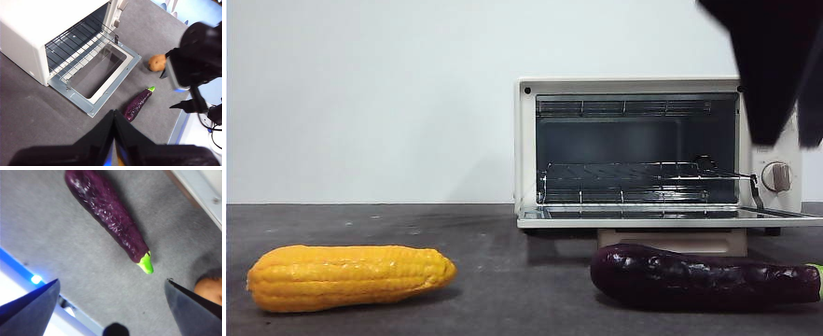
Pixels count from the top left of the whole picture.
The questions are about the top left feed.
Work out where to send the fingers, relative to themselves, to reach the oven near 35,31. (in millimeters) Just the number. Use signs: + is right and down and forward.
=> [-155, -58, 222]
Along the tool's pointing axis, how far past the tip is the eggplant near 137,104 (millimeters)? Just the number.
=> 333
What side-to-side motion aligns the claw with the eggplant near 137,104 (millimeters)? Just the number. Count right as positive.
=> 75
